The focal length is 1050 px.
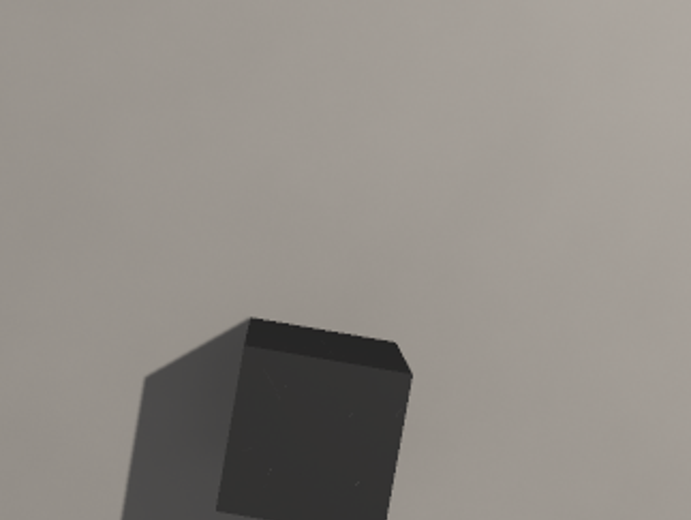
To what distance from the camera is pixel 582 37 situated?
0.229m

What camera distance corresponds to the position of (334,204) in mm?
230

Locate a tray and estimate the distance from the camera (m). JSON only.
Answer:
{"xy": [330, 123], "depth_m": 0.228}

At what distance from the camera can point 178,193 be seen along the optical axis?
0.749ft

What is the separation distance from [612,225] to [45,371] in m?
0.130

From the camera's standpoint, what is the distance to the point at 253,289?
0.760 feet

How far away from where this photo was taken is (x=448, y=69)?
0.750 ft

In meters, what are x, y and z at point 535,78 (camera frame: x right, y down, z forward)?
(0.041, -0.040, 0.230)

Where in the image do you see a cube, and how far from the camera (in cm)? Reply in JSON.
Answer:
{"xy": [315, 429], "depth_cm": 20.2}

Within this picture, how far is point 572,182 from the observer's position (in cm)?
23.3

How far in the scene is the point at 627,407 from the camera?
0.239m

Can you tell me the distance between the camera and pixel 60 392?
232mm

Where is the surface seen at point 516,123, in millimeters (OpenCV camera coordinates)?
(37, -30, 231)
